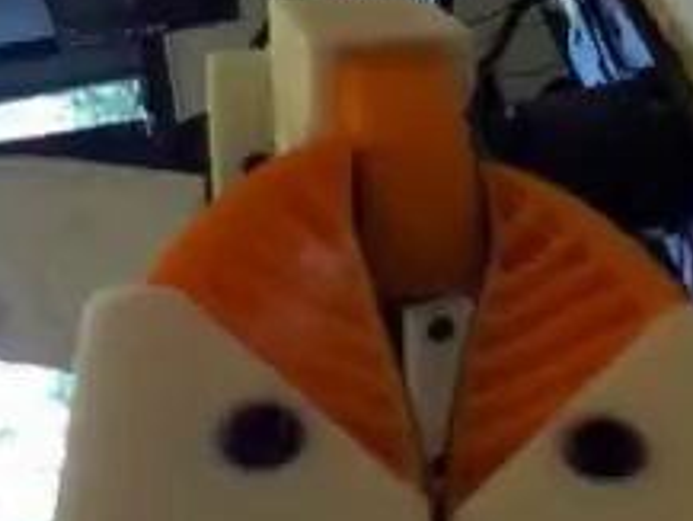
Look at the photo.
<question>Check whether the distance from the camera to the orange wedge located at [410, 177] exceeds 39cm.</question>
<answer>No.</answer>
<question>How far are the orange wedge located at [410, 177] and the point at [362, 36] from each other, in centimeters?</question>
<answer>My estimate is 2.5cm.</answer>
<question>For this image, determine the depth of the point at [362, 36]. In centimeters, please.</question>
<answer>19.1cm, roughly.</answer>
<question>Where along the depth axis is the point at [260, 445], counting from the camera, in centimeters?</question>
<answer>I'd estimate 14.9cm.</answer>
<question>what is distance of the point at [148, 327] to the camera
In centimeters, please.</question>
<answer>16.6cm.</answer>
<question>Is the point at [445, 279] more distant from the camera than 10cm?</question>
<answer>Yes.</answer>
